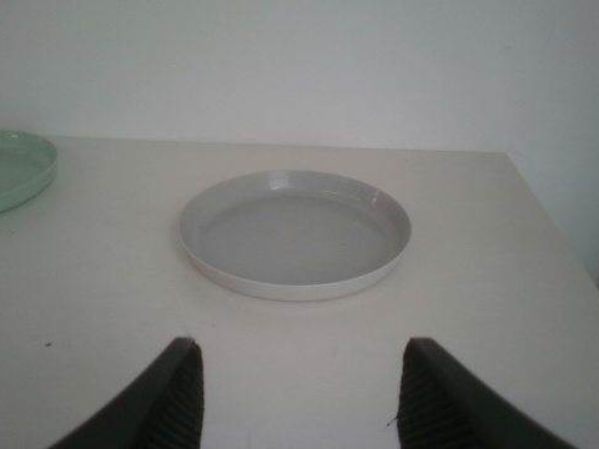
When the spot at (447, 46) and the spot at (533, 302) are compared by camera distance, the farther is the spot at (447, 46).
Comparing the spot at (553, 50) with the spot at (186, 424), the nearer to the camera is the spot at (186, 424).
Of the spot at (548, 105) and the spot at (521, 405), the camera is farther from the spot at (548, 105).
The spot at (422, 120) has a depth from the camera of 0.625 m.
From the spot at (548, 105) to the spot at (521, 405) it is 0.396 m.
